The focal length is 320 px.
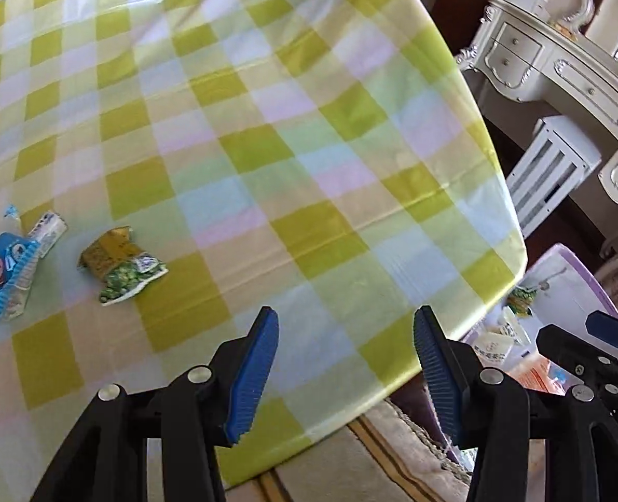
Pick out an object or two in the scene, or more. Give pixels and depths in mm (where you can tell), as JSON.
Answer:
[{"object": "brown packet", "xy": [107, 251], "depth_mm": 178}, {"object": "blue packet", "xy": [3, 277]}, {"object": "checked tablecloth", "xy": [242, 140], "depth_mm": 285}, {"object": "green packet", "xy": [130, 277], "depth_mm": 179}]

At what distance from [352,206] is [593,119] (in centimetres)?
139.1

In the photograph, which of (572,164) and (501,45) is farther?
(501,45)

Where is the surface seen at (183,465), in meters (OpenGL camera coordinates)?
(-0.026, -0.043, -0.050)

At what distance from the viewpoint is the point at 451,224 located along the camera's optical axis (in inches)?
10.64

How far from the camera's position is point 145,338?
176 mm

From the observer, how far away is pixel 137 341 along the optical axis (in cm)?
17.4

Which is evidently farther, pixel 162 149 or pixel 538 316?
pixel 538 316

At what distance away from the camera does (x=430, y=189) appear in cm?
28.8

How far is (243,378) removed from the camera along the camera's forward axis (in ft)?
0.269

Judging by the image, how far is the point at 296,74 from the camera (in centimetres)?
33.4

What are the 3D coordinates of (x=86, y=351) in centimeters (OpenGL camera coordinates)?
(-14.5, -6.5, -16.2)

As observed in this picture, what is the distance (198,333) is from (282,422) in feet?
0.240

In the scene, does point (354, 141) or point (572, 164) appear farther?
point (572, 164)

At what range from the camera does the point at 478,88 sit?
57.90 inches

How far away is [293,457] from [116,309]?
0.143 meters

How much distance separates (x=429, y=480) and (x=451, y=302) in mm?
134

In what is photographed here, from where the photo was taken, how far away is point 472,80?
1386 millimetres
